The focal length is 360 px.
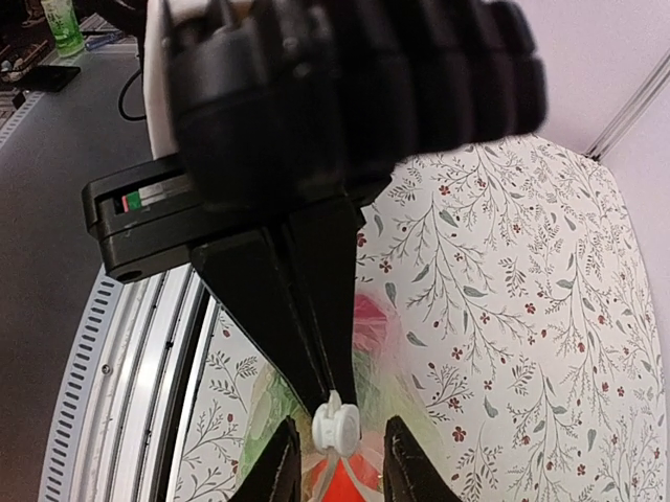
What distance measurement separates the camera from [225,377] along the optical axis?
329 mm

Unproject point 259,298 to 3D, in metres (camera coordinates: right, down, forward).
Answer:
(-0.020, 0.013, 0.091)

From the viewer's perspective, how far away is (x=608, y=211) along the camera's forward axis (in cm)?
56.7

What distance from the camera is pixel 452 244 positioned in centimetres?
45.5

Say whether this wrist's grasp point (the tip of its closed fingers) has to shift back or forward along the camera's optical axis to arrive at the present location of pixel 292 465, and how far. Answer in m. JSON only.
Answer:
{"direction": "back", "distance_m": 0.020}

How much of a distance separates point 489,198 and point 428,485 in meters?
0.51

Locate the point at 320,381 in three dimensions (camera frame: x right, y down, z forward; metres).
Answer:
(-0.005, 0.039, 0.099)

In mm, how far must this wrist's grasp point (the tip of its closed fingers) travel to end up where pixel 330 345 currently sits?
26

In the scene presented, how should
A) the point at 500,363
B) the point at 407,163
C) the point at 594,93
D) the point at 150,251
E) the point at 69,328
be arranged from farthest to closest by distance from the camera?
the point at 594,93, the point at 407,163, the point at 500,363, the point at 69,328, the point at 150,251

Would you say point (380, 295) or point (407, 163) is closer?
point (380, 295)

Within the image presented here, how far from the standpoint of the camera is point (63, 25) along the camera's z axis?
1.578ft

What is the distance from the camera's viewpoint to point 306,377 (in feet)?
0.32

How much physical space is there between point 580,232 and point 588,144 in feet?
1.13

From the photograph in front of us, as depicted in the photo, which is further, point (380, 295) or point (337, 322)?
point (380, 295)

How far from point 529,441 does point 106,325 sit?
0.50 m

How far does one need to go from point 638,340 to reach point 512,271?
284 mm

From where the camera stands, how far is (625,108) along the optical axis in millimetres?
569

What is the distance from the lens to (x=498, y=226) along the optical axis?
485 mm

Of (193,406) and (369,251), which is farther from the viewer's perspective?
(369,251)

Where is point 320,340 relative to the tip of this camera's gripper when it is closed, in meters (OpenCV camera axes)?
(-0.006, -0.027, 0.005)

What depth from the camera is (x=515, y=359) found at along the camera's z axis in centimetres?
38.7

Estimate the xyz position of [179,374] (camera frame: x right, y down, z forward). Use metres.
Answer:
(-0.159, 0.128, 0.322)

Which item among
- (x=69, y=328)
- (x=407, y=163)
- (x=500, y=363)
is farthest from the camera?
(x=407, y=163)

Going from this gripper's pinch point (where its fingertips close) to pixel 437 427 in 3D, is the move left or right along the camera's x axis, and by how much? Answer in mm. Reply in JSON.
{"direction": "right", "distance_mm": 105}

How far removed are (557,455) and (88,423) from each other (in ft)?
1.75

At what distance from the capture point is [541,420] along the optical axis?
13.81 inches

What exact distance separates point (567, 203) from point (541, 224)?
10.7 centimetres
